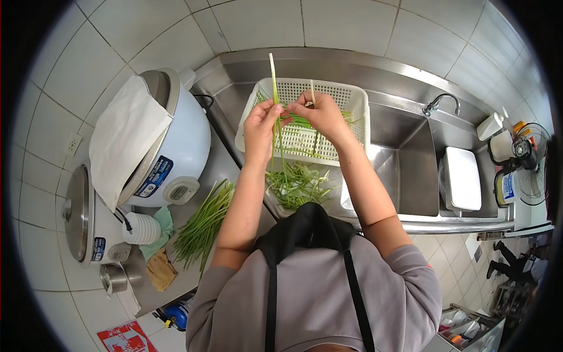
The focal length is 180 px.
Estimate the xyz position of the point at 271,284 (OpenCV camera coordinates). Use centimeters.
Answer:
(-1.8, 14.3, 21.6)

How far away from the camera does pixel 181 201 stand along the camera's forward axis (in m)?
0.49

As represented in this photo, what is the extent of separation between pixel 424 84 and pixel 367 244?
2.589 feet

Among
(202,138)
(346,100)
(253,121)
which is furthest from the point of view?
(346,100)

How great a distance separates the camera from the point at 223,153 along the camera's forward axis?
0.69 meters

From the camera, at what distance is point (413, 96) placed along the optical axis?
599mm

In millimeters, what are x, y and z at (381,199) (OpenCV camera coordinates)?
(191, 37, 319)

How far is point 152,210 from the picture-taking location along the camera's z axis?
1.856 feet

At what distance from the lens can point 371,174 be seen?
31.0cm

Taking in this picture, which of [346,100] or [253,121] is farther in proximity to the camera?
[346,100]

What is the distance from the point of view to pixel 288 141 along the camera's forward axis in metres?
0.62

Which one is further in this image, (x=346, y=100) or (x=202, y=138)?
(x=346, y=100)

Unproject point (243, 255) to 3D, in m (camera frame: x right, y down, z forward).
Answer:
(-0.084, 0.154, 0.338)

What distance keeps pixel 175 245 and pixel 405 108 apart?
105.3 centimetres

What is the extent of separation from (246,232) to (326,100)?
28.6 centimetres

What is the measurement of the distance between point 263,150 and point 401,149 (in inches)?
35.78

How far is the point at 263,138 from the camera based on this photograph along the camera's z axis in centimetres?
30.3

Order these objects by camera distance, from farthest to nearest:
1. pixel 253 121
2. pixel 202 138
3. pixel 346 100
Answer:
pixel 346 100 > pixel 202 138 > pixel 253 121

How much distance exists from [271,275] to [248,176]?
175mm

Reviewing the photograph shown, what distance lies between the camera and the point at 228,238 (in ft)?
1.11

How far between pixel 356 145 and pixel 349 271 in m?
0.20

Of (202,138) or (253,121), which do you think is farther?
(202,138)

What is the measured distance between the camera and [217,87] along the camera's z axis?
27.80 inches
